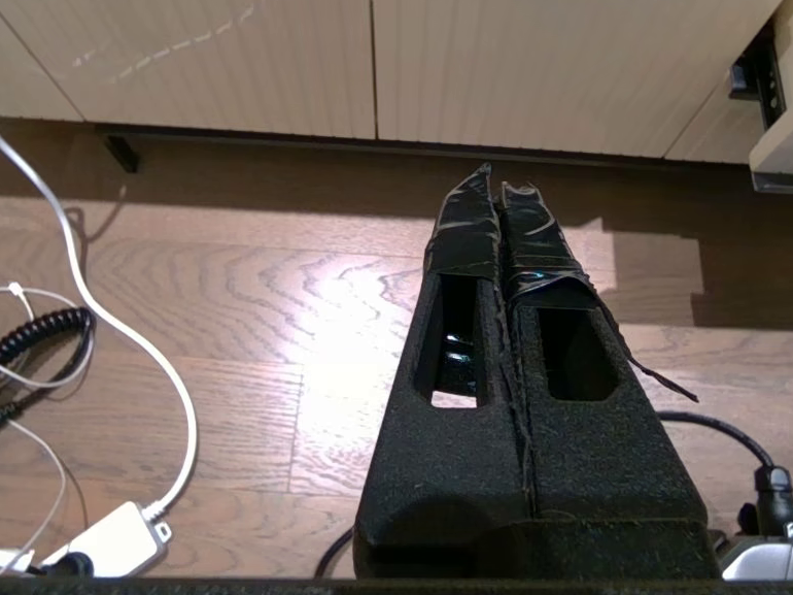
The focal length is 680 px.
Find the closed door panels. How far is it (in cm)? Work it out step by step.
Position in the image: (508, 17)
Edges: (376, 13), (747, 40)
Size in the image = √((747 − 376)² + (40 − 13)²) = 372 px
Physical size ≈ 29.1 cm
Depth = focal length × physical size ÷ size in the image = 680 × 29.1 ÷ 372 = 53.2 cm
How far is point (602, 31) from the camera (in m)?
0.532
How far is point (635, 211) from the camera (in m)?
0.825
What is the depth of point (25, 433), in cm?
70.9
